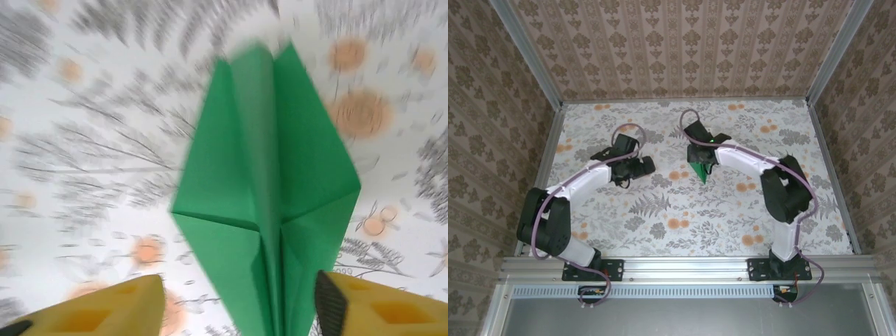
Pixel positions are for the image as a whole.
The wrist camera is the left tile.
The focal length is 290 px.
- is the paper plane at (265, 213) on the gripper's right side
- Yep.
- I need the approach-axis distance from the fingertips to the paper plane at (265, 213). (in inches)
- ~2.1 inches.
